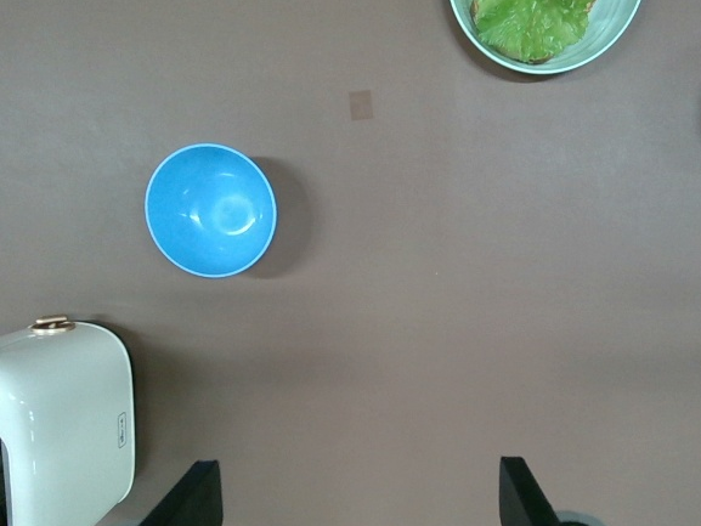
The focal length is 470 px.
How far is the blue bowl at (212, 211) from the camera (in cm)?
47.4
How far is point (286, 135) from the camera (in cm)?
51.5
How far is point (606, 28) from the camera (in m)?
0.480
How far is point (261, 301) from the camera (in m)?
0.546
